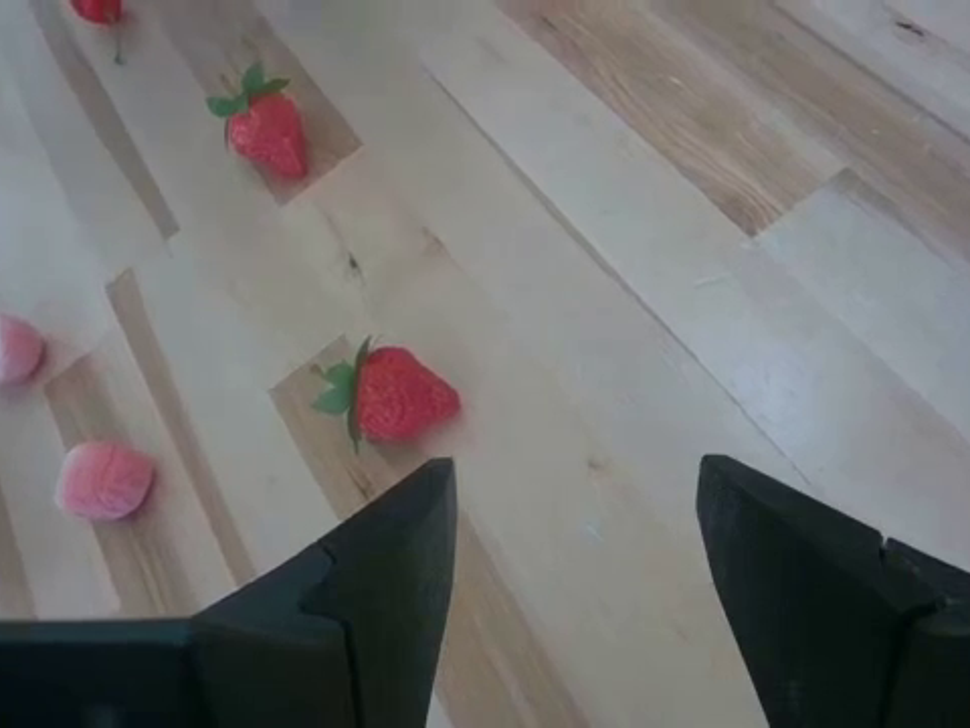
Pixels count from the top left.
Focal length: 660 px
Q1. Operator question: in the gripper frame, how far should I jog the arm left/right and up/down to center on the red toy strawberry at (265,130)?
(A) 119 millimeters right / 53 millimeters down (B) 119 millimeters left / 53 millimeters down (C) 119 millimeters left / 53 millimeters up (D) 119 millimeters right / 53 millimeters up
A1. (C) 119 millimeters left / 53 millimeters up

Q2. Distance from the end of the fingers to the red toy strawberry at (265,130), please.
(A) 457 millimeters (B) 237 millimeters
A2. (B) 237 millimeters

